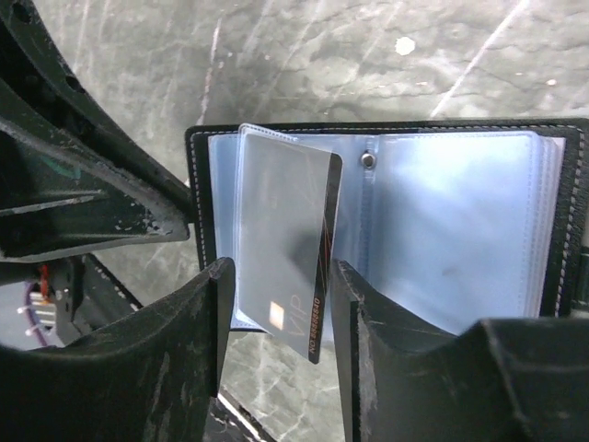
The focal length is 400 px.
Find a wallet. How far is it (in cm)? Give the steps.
Pixel: (443, 203)
Endpoints: (198, 249), (585, 217)
Size in the image = √((585 − 198)² + (249 − 217)²) = 388 px
Actual size ≈ 15.2 cm
Depth = focal length × actual size / size in the image = 400 × 15.2 / 388 = 15.7 cm
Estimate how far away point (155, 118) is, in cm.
27.5
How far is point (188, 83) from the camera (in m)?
0.25
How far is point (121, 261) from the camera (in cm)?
33.5
